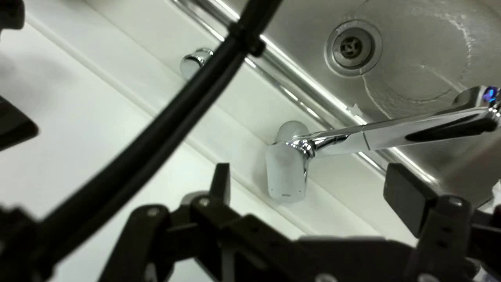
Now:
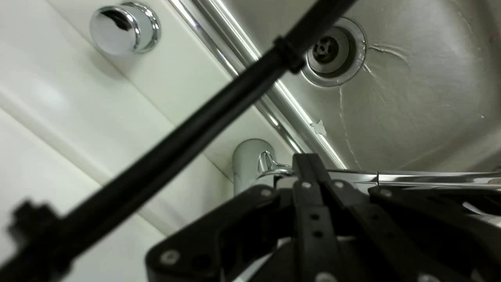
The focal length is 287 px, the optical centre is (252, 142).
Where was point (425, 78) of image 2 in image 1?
[446, 51]
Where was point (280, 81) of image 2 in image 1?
[314, 80]
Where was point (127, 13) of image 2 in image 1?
[197, 56]
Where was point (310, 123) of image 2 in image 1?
[346, 108]
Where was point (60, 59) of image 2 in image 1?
[167, 87]
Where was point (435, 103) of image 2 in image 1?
[464, 70]
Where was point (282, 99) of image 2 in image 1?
[317, 93]
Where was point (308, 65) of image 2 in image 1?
[336, 62]
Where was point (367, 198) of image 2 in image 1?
on the gripper
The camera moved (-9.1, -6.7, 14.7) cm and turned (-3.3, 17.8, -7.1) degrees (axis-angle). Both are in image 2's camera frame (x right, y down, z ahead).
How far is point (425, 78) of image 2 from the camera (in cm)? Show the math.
In image 1: (446, 51)
Lens distortion: small
With the camera's turn undone = (446, 51) rotated by (3.3, -17.8, 7.1) degrees = (347, 64)
Disparity in x = 347 - 425 = -78 px
Pixels from centre = 347 - 252 = 95 px
Depth = (focal length * move right - pixels from centre * move ahead) / disparity = (287 * (-9.1) - 95 * 14.7) / (-78) = (-2611.7 - 1396.5) / (-78) = -4008.2 / (-78) = 51.4 cm
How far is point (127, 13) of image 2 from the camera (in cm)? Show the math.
In image 1: (197, 56)
Lens distortion: small
With the camera's turn undone = (197, 56) rotated by (3.3, -17.8, 7.1) degrees = (108, 14)
Disparity in x = 108 - 127 = -19 px
Pixels from centre = 108 - 252 = -144 px
Depth = (focal length * move right - pixels from centre * move ahead) / disparity = (287 * (-9.1) - (-144) * 14.7) / (-19) = (-2611.7 - (-2116.8)) / (-19) = -494.9 / (-19) = 26.0 cm
